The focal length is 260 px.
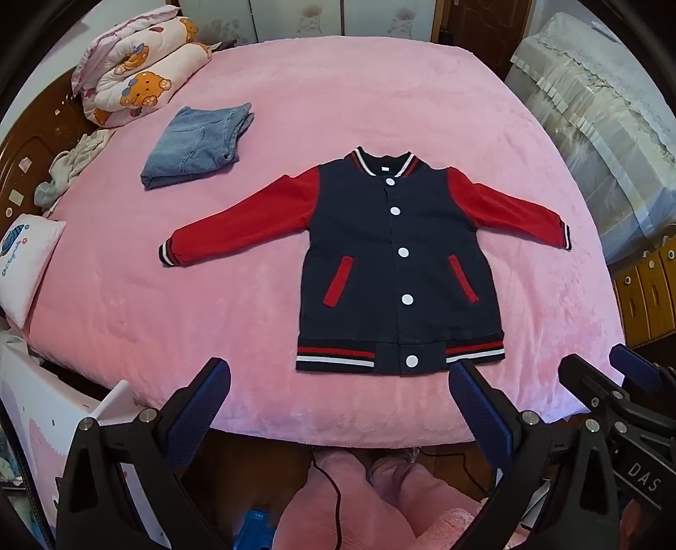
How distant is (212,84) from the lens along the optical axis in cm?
74.3

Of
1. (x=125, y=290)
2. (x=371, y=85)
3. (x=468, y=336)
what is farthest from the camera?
(x=371, y=85)

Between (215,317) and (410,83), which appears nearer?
(215,317)

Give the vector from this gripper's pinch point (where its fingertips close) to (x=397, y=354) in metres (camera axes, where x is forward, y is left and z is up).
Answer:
(0.206, -0.081, -0.057)

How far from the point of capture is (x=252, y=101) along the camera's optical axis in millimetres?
617

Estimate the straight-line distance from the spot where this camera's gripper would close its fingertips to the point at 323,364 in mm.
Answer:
214

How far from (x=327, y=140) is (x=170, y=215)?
0.378 m

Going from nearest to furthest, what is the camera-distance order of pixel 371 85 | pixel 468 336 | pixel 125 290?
pixel 468 336, pixel 125 290, pixel 371 85

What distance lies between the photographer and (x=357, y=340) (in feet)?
1.125

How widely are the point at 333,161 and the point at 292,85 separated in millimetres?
477

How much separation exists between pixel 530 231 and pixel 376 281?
1.109 feet

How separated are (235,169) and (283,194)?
0.158 meters

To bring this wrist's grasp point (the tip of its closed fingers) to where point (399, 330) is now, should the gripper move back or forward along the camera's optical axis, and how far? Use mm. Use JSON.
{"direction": "forward", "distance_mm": 216}

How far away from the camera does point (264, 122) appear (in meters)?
0.556

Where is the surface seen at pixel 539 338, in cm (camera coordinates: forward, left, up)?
(33.4, -34.1, -8.8)

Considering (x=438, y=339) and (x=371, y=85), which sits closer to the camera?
(x=438, y=339)

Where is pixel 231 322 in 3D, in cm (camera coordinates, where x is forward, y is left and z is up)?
(37.1, 16.1, -5.4)

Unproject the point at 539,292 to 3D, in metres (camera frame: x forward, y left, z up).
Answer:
(0.361, -0.360, -0.012)

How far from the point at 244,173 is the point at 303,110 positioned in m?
0.268

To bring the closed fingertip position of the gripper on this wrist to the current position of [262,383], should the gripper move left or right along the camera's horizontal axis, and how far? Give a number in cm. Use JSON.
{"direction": "left", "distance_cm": 10.6}

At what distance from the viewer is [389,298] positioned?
36.7 cm

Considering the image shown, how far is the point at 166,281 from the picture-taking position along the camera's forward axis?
0.397 meters

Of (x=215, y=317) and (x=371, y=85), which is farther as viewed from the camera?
(x=371, y=85)

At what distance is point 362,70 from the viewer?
0.688 m

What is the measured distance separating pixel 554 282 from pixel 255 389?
0.550m

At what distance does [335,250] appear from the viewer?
1.308 ft

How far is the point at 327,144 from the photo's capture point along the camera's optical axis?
506 mm
